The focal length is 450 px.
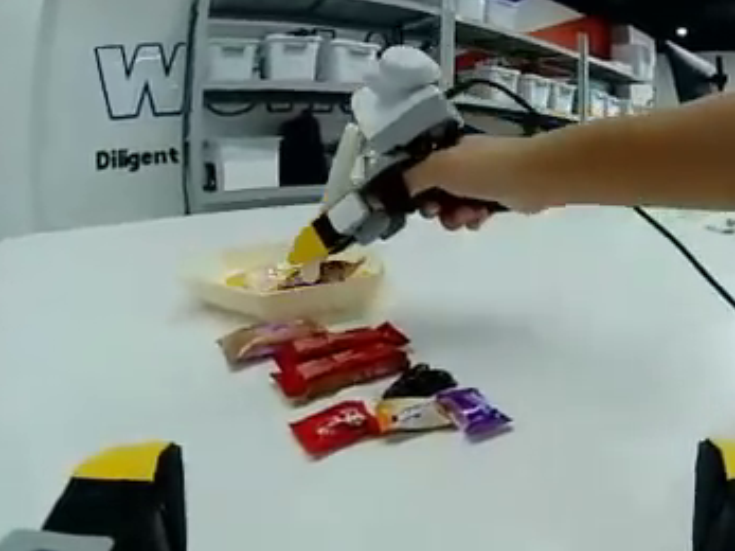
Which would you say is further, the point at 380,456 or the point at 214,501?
the point at 380,456

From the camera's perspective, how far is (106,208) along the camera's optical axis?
2.355 meters

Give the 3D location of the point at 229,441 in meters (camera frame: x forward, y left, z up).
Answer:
(0.226, 0.077, -0.090)

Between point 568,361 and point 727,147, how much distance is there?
188 millimetres

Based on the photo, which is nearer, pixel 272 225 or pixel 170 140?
pixel 272 225

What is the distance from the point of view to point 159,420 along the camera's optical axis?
24.0cm

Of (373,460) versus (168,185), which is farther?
(168,185)

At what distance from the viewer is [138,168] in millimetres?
2403

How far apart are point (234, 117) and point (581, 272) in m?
2.572

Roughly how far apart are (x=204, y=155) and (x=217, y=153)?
0.599ft

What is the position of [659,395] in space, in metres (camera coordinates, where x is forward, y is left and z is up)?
(0.237, -0.185, -0.081)

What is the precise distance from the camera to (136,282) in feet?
1.681

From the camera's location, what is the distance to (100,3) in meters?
1.981

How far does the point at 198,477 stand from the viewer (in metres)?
0.194

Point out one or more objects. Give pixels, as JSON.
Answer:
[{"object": "white round table", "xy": [5, 401]}]

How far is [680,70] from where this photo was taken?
1536 millimetres

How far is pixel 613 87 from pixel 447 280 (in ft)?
14.229

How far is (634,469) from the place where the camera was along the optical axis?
0.178 metres
